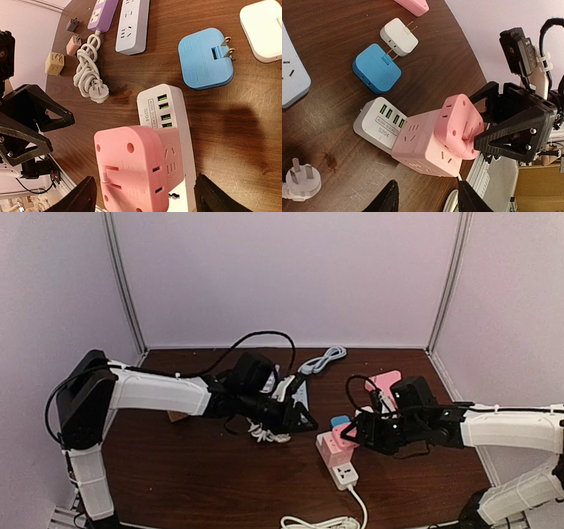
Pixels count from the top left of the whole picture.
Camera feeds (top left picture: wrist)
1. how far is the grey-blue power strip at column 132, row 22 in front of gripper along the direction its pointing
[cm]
Approximately 17.5 centimetres
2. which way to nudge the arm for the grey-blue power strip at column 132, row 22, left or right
Left
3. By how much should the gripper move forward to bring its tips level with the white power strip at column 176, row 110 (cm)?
Approximately 7.8 centimetres
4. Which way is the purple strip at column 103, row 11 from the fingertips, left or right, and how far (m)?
Left: 0.085 metres
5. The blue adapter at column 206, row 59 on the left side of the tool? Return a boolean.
False
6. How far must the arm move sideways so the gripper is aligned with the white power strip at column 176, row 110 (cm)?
Right: 3.3 centimetres
